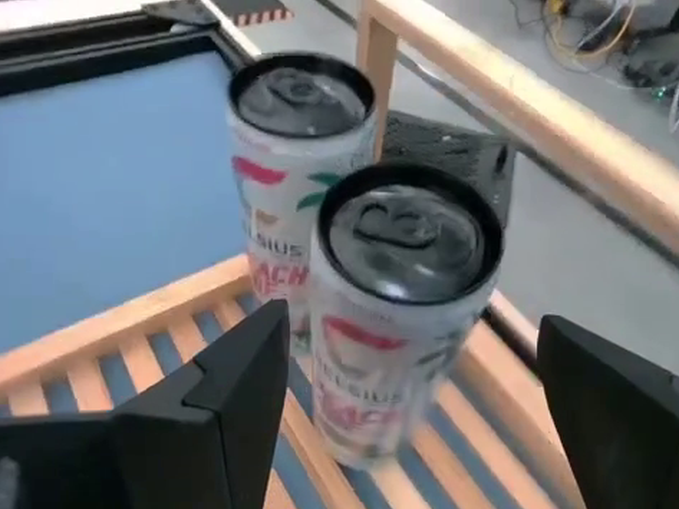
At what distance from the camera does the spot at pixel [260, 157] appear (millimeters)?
162 millimeters
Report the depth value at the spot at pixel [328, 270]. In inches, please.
5.1 inches
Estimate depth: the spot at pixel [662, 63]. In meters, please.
2.262 meters
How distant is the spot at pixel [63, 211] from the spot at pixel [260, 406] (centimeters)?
30.9 centimeters
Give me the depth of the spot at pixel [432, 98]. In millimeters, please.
2045 millimeters
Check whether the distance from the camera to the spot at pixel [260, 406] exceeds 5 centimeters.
Yes
